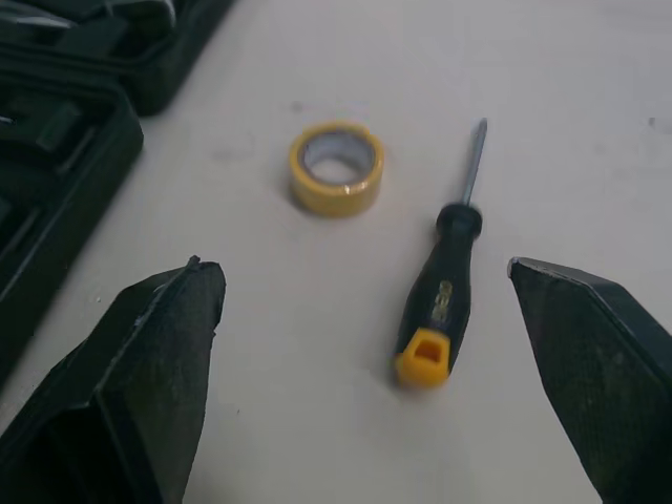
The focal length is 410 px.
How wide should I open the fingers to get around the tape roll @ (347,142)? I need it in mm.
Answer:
About 43mm
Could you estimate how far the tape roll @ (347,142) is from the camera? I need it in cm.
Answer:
About 20.9cm
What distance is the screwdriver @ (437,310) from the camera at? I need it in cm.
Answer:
About 15.0cm
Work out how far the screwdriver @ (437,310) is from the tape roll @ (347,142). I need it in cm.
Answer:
About 10.2cm
